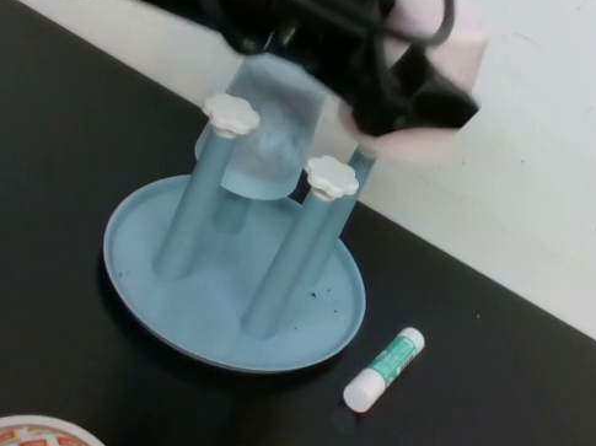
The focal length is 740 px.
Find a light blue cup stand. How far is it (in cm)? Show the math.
Pixel: (250, 284)
Opposite edges: (123, 201), (363, 316)
Size in the image = sqrt((363 - 123)^2 + (316 - 201)^2) = 266 px
Real size: about 17.6 cm
Depth = focal length * real size / size in the image = 740 * 17.6 / 266 = 49.0 cm
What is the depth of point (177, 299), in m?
0.457
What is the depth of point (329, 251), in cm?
49.9
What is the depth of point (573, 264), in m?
0.606
